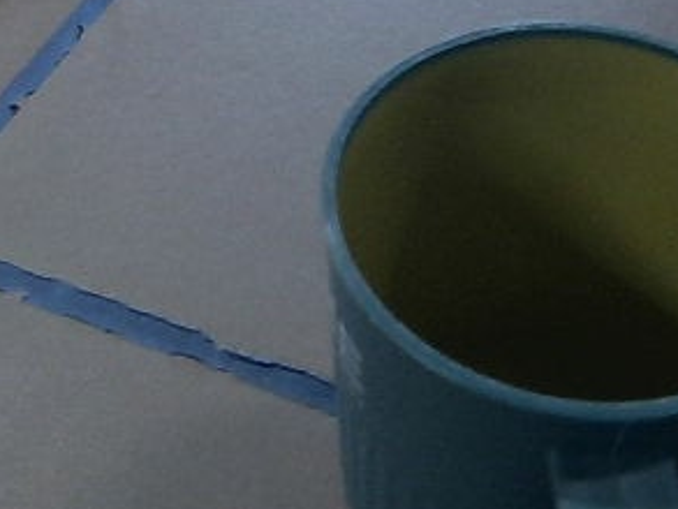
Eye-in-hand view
Q1. Say the depth of the spot at (223,288).
A. 50cm
B. 28cm
A1. B.

Q2. Say the depth of the spot at (389,227).
A. 47cm
B. 21cm
C. 10cm
A2. B.

Q3. Say the depth of the spot at (237,308).
A. 13cm
B. 28cm
A3. B.

Q4. Say the depth of the spot at (230,63).
A. 34cm
B. 22cm
A4. A.

Q5. Say the depth of the spot at (371,172).
A. 35cm
B. 20cm
A5. B.

Q6. Say the depth of the spot at (188,260).
A. 29cm
B. 62cm
A6. A.

